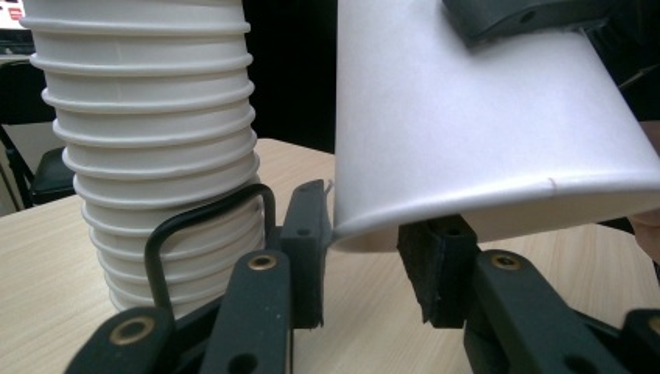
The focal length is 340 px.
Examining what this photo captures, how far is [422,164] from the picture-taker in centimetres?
7.1

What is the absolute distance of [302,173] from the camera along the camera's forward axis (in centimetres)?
51.2

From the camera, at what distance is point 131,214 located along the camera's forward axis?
142 millimetres

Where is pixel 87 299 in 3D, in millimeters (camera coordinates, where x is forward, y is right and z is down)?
(270, -195, 91)

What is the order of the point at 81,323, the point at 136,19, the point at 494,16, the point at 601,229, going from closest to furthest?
the point at 494,16 → the point at 136,19 → the point at 81,323 → the point at 601,229

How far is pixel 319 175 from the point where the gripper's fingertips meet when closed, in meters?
0.40

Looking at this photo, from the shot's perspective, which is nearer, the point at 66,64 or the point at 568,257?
the point at 66,64

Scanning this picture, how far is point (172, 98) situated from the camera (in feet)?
0.43

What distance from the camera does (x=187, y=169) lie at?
139mm

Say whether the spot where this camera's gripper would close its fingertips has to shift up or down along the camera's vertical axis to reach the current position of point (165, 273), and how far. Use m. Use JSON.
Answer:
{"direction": "down", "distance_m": 0.032}

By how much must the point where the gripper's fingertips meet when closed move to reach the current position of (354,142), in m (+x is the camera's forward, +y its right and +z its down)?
(-0.027, -0.004, -0.019)

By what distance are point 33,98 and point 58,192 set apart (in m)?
0.27

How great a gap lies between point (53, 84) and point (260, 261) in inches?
4.72

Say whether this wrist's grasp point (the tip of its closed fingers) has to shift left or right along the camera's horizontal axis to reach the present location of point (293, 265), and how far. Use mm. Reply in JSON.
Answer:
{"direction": "left", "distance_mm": 18}

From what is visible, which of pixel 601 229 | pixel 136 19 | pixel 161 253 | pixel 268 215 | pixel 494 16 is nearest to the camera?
pixel 494 16

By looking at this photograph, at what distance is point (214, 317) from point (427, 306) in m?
0.05

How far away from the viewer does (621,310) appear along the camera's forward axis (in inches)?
10.63

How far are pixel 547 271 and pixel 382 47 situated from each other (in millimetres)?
318

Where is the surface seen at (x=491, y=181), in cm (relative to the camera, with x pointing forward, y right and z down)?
(6.5, 3.1, -0.1)

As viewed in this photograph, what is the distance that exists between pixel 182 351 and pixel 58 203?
0.47m

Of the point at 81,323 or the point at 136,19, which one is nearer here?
the point at 136,19

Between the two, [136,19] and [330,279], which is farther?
[330,279]

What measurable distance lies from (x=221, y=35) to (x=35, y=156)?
153.3 centimetres

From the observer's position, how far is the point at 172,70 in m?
0.13

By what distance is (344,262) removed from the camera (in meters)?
0.32

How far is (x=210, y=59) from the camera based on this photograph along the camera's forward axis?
0.14m

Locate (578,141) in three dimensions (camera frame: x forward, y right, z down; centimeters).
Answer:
(8.2, 6.1, -1.1)
